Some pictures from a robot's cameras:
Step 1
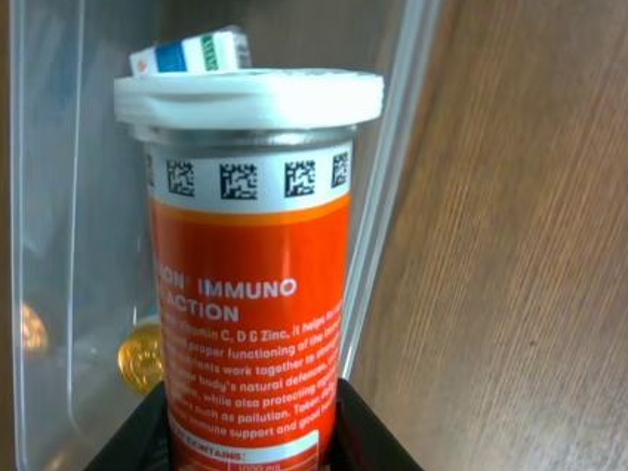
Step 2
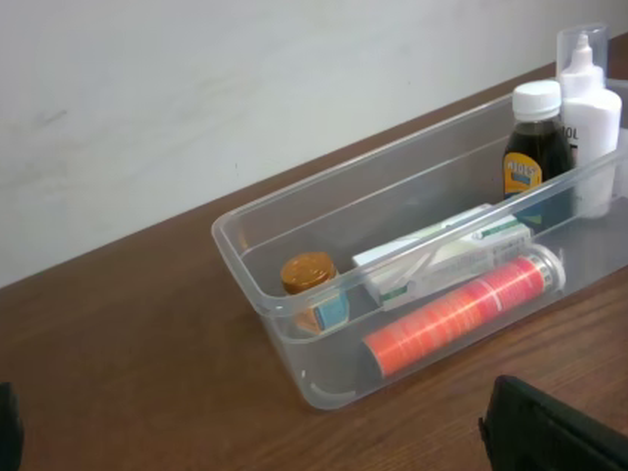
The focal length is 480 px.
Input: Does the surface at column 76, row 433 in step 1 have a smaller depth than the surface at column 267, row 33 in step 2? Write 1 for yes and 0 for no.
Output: 1
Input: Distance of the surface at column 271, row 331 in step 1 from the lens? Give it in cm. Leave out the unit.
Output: 6.4
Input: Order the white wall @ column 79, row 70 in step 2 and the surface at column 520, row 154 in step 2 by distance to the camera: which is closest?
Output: surface at column 520, row 154 in step 2
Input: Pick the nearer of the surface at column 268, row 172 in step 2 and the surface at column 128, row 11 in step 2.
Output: surface at column 128, row 11 in step 2
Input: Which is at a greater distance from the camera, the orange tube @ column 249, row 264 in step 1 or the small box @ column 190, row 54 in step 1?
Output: small box
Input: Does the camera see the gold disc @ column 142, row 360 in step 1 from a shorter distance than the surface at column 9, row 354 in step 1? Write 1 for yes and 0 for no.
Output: 1
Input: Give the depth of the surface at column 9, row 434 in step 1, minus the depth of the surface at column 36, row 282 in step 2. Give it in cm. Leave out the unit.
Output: -22.6
